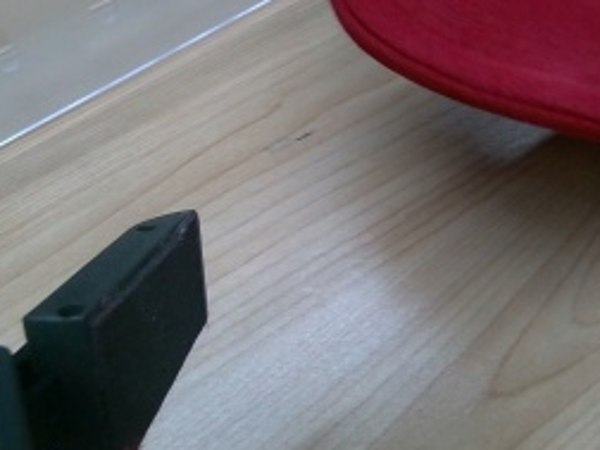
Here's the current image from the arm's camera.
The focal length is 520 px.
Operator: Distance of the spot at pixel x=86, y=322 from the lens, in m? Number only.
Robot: 0.067
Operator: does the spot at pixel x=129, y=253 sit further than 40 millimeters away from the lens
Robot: yes
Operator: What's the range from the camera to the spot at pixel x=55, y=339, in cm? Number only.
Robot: 6.8
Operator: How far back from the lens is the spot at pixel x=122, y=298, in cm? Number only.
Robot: 7.4
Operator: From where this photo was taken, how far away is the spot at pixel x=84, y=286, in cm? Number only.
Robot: 7.5
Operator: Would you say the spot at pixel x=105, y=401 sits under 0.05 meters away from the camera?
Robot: no
